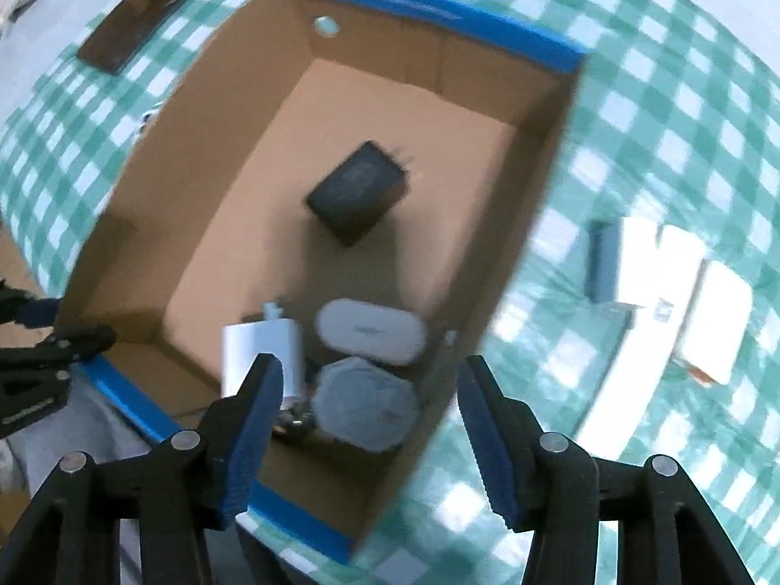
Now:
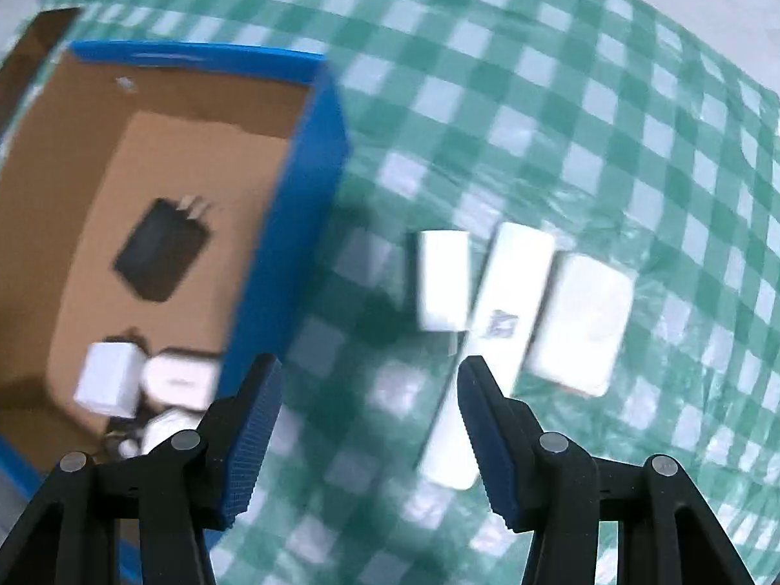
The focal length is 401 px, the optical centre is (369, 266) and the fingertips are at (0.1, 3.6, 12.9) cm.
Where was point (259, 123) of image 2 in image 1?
[469, 95]
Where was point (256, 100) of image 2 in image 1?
[483, 71]
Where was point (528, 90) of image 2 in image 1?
[683, 119]
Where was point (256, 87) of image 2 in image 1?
[496, 60]
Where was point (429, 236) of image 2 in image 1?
[626, 224]
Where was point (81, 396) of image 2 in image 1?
[233, 335]
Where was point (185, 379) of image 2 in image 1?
[375, 327]
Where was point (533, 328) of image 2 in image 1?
[683, 319]
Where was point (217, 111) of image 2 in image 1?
[429, 74]
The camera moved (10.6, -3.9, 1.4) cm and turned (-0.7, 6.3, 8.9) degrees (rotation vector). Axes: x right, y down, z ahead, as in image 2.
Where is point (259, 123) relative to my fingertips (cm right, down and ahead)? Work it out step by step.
Same point in image 1: (469, 95)
Lens distortion: too large to triangulate
Estimated depth: about 27.6 cm
Right of the camera: about -8.1 cm
Down from the camera: about -10.6 cm
Offset = (right, down, depth) - fingertips = (-8.1, -10.6, 27.6) - (0.1, 3.6, 12.9) = (-8.2, -14.2, 14.7) cm
Is that point where the fingertips would close? no
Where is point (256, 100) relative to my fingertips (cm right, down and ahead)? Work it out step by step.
Same point in image 1: (483, 71)
Lens distortion: too large to triangulate
Estimated depth: about 24.3 cm
Right of the camera: about -7.5 cm
Down from the camera: about -11.0 cm
Offset = (right, down, depth) - fingertips = (-7.5, -11.0, 24.3) - (0.1, 3.6, 12.9) = (-7.6, -14.6, 11.4) cm
Is that point where the fingertips would close? no
